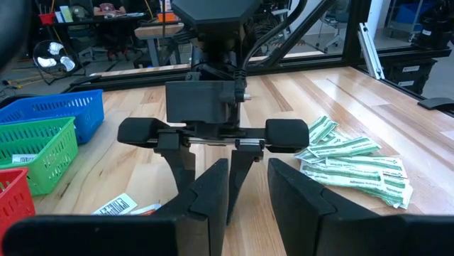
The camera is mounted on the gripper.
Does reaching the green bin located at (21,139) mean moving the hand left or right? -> left
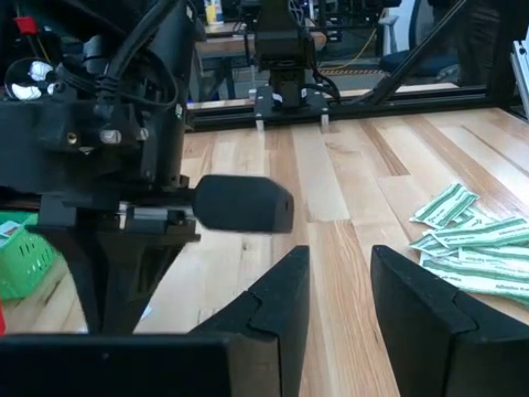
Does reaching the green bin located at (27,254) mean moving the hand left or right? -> left
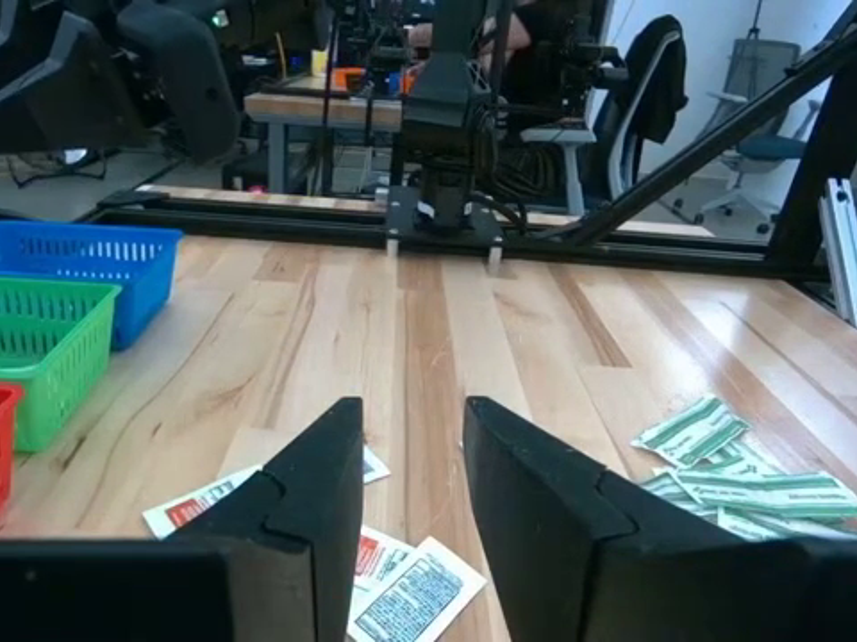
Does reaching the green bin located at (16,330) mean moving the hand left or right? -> left
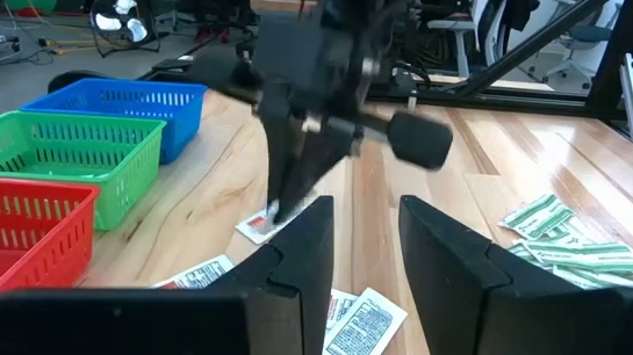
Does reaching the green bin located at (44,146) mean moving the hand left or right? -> left
